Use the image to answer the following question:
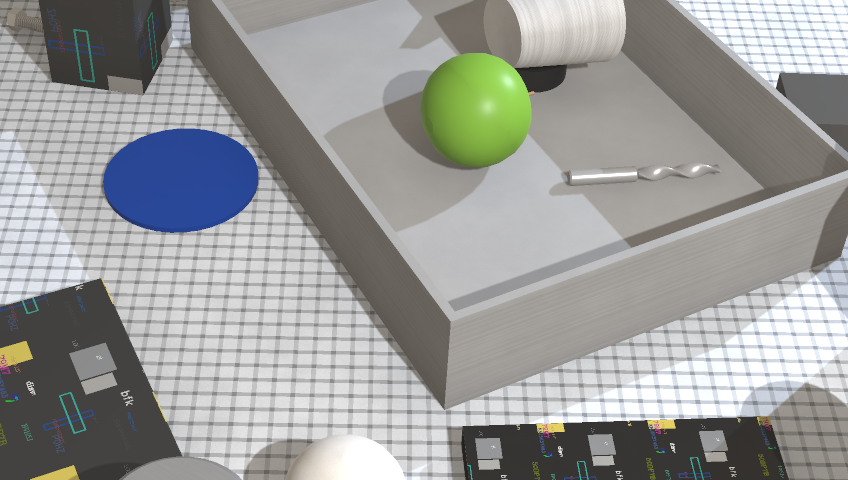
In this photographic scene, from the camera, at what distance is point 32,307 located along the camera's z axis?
0.855 meters

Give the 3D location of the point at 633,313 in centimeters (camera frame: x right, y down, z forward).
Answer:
(12.8, 4.5, 90.2)

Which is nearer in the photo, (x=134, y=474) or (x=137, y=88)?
(x=134, y=474)

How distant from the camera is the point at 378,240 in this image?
2.895ft

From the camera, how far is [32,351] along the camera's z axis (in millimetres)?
830

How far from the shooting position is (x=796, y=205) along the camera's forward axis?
0.914 meters

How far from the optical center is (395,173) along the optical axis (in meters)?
1.020

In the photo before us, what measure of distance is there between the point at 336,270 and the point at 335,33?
259 millimetres

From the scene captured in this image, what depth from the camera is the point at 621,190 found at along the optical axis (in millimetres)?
1016

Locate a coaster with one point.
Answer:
(180,180)

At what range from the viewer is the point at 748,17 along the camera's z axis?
3.877 feet

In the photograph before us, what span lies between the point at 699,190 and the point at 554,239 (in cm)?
11.7

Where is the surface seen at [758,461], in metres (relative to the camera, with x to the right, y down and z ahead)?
(0.188, 0.124, 0.829)

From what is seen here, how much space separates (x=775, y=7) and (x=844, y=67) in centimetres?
8.9

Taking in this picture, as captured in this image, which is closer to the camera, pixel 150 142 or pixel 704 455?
pixel 704 455

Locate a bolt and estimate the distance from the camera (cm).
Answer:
[23, 21], 112.1 cm

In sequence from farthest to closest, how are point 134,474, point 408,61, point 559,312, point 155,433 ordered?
point 408,61
point 559,312
point 155,433
point 134,474

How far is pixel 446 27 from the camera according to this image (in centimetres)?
115.0

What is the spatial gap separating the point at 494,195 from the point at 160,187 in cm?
22.6
